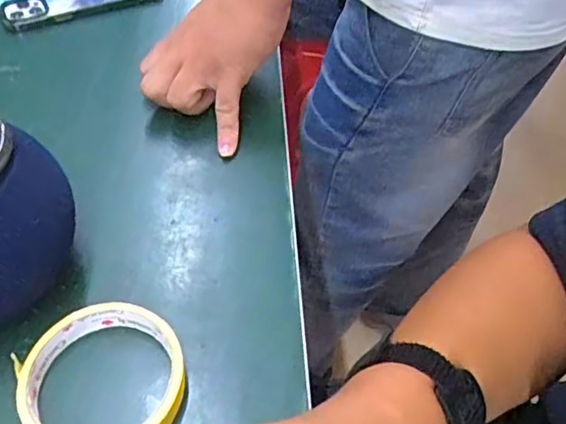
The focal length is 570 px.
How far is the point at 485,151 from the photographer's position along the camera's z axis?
31.37 inches

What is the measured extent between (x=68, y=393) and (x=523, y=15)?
0.481 m

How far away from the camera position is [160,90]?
0.456 m

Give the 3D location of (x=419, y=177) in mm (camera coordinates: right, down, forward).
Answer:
(179, -45, 748)

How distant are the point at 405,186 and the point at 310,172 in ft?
0.420

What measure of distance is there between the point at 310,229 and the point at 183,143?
0.381 meters

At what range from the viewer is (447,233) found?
1.055 meters

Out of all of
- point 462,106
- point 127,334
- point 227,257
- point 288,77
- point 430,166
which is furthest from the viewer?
point 288,77

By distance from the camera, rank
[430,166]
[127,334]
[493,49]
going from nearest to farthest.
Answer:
[127,334]
[493,49]
[430,166]

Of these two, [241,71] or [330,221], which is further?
[330,221]

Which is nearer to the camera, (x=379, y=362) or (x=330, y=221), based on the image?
(x=379, y=362)

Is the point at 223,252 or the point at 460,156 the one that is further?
the point at 460,156

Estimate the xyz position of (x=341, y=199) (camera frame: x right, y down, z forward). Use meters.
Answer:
(0.078, -0.017, 0.758)

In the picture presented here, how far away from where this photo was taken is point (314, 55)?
1.193 meters

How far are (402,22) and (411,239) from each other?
0.368 metres

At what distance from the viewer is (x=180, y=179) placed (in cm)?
44.3

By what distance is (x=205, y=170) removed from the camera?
1.475ft

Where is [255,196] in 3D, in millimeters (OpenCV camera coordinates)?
(-21, -12, 429)

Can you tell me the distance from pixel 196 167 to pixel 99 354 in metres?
0.162

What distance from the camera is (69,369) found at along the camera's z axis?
345 millimetres

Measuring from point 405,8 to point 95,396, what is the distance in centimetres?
43.1

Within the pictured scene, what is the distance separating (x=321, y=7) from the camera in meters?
1.042

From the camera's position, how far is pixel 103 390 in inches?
13.31
